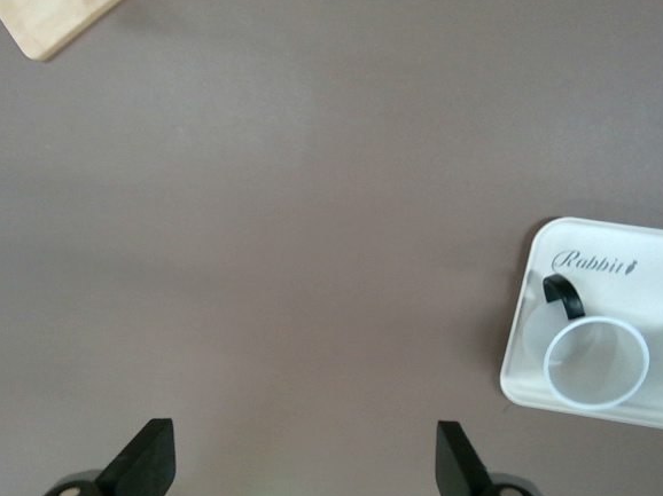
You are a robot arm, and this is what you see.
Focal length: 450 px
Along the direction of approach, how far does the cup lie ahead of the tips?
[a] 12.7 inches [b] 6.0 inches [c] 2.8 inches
[a] 12.7 inches
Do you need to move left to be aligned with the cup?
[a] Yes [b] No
[b] No
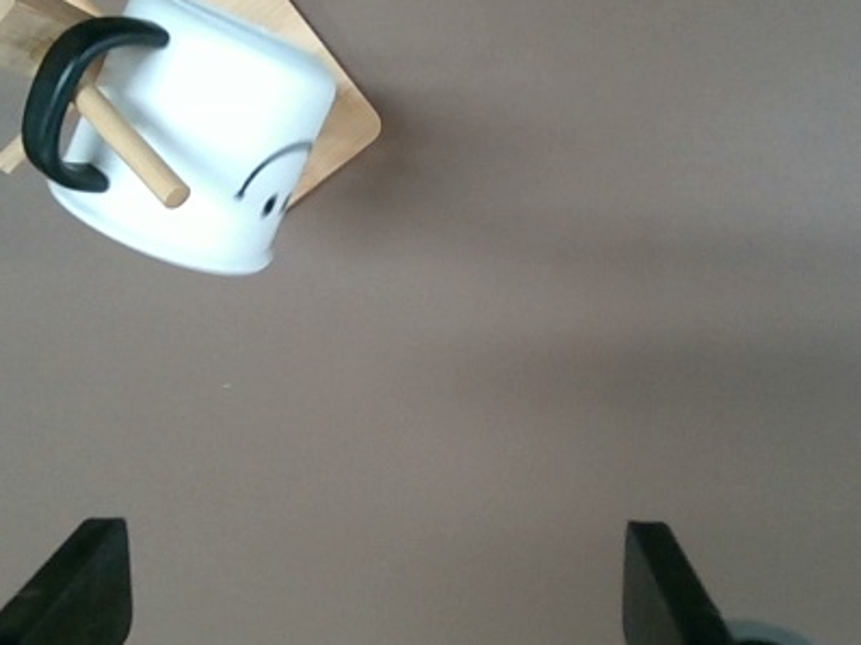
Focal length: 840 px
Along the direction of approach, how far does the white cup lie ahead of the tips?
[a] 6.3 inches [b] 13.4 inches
[a] 6.3 inches
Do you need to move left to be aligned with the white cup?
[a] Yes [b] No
[a] Yes
